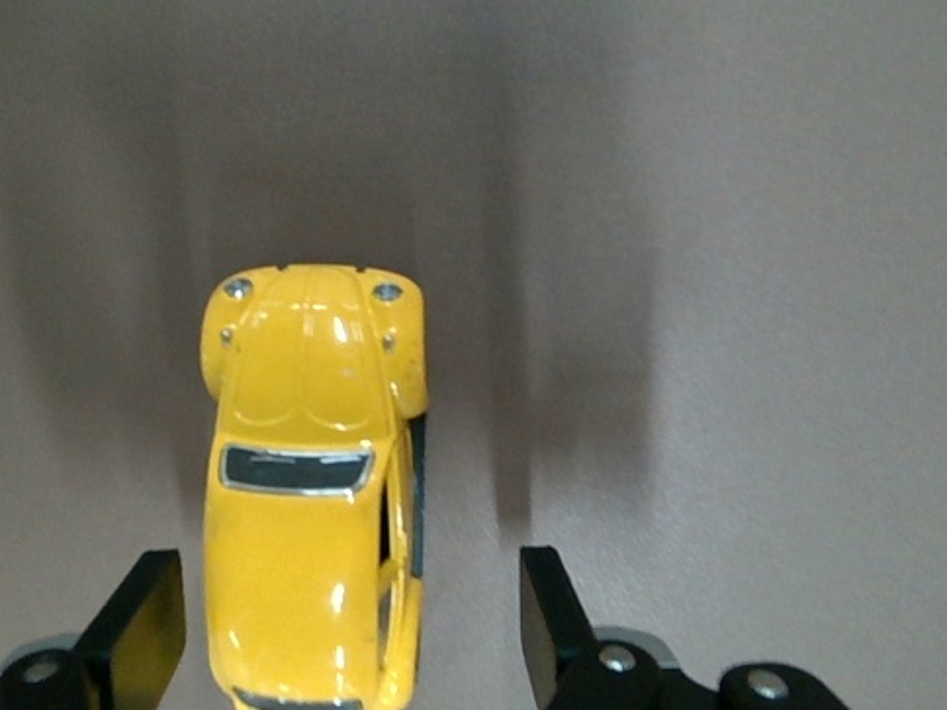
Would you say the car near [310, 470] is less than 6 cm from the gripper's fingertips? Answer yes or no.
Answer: yes
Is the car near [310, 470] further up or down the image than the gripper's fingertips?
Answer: up
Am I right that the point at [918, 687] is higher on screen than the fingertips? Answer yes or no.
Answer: no
